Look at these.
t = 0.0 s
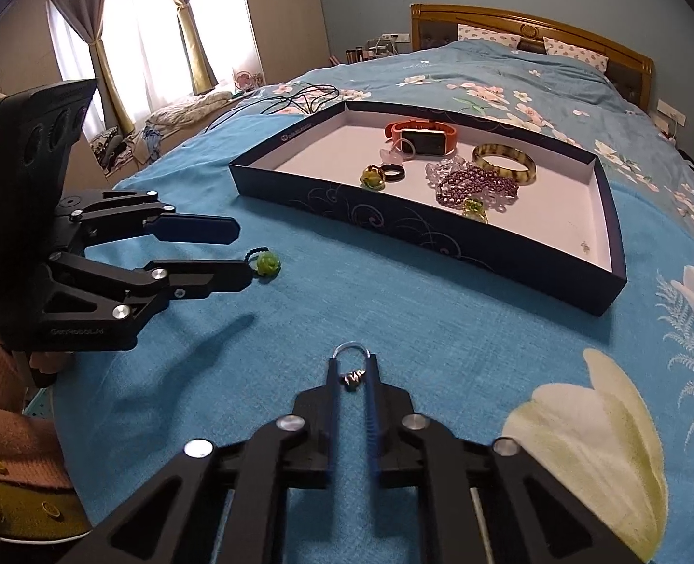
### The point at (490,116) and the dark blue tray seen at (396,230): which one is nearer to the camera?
dark blue tray seen at (396,230)

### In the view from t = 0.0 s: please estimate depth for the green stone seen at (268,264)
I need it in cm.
17.3

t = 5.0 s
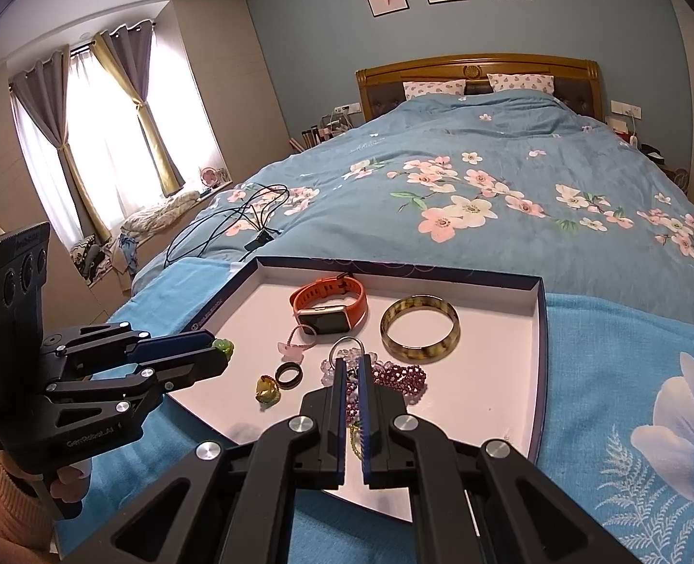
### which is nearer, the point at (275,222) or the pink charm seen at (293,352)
pink charm seen at (293,352)

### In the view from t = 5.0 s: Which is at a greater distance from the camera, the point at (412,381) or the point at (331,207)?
point at (331,207)

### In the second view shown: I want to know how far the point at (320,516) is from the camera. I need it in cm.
13.1

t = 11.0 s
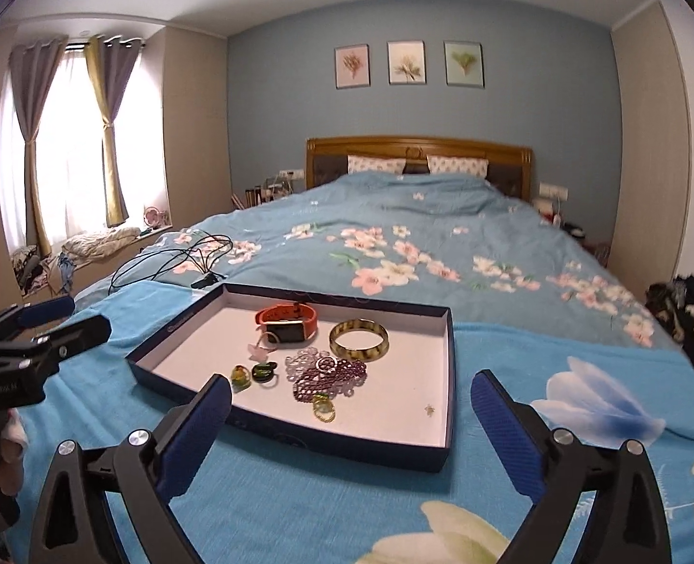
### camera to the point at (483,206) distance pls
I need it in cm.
155.7

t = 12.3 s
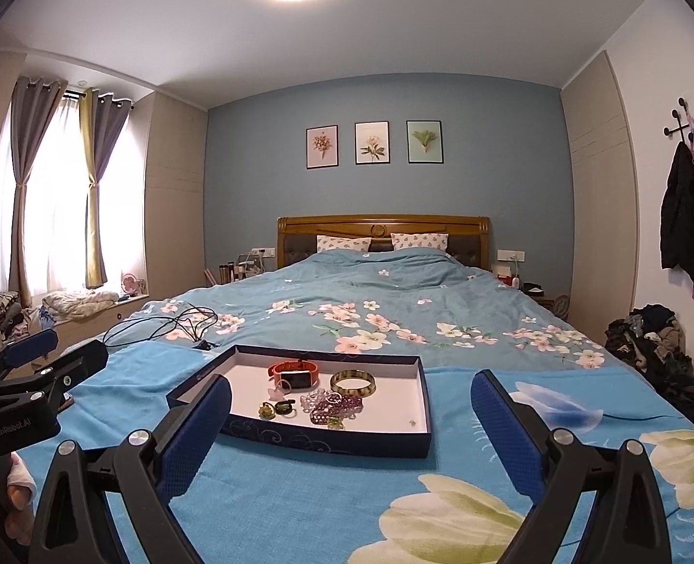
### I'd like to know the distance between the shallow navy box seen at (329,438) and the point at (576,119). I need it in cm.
290.5

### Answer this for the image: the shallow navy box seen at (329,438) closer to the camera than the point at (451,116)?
Yes.

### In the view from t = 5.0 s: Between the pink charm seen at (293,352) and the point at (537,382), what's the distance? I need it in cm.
18.3

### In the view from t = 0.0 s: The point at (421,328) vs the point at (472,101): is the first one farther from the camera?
No.

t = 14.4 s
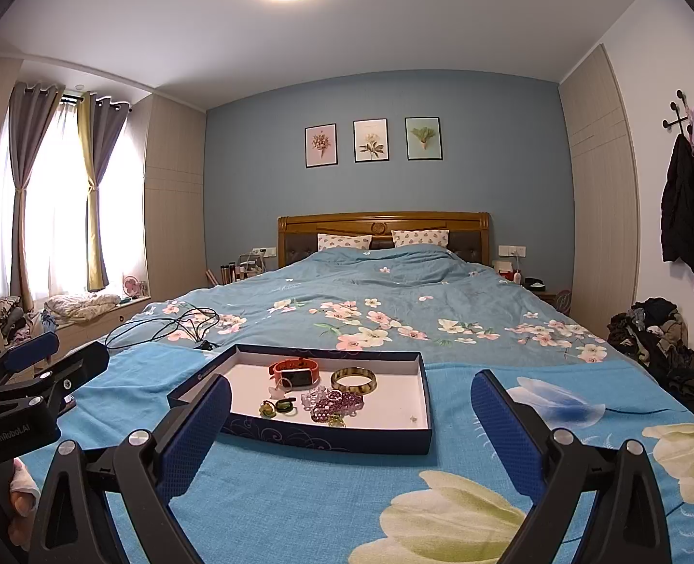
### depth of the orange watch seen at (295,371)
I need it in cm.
38.0

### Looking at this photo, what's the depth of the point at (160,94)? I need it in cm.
198.5

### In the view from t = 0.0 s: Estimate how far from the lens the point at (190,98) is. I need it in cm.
182.8

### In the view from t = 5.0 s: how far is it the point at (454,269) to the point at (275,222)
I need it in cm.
64.2

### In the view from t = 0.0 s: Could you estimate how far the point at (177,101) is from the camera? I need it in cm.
179.8

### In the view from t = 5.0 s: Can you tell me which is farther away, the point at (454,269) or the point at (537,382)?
point at (454,269)

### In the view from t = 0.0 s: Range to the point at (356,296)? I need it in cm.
15.8

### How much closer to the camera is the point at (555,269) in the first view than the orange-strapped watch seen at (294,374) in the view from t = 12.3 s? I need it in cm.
25.5

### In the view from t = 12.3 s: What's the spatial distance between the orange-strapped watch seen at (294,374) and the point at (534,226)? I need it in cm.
250.5

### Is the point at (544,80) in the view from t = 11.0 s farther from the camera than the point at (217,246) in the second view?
Yes.

